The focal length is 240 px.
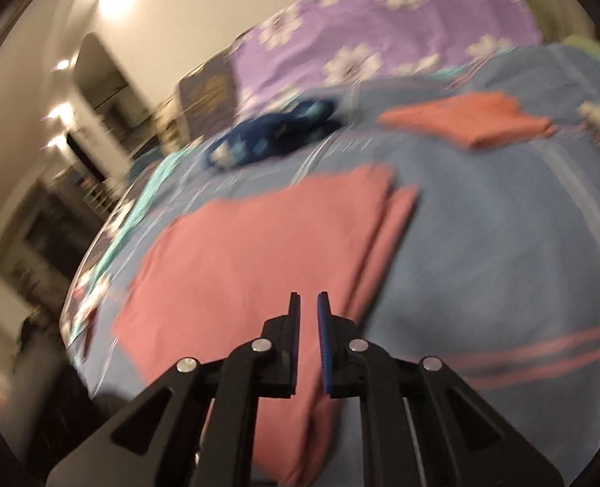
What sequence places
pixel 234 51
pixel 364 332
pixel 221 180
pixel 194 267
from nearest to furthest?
pixel 364 332
pixel 194 267
pixel 221 180
pixel 234 51

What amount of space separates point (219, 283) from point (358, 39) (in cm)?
97.8

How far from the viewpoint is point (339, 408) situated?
125mm

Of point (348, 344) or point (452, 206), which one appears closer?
point (348, 344)

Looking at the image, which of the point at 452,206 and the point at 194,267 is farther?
the point at 194,267

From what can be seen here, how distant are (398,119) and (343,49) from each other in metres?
0.686

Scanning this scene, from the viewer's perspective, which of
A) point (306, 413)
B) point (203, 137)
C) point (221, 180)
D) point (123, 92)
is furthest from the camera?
point (123, 92)

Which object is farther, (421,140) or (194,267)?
(194,267)

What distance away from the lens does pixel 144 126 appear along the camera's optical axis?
2.925 metres

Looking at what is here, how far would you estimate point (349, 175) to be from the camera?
10.01 inches

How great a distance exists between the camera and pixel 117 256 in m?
0.672

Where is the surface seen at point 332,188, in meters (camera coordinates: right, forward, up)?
(0.035, 0.254, 0.058)

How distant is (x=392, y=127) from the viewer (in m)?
0.351

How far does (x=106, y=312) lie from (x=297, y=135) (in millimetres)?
601

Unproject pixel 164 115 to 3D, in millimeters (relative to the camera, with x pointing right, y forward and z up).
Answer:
(-909, 1266, 848)

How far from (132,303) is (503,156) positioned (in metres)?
0.541

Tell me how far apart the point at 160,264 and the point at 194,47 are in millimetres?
1446

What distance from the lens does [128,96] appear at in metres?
2.467

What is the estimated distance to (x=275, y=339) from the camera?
0.087 meters

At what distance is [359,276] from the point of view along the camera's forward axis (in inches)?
6.65

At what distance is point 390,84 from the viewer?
1.629 feet

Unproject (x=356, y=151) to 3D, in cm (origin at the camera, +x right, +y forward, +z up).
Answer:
(7.4, 29.7, 12.0)

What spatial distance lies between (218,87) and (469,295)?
1.414 metres
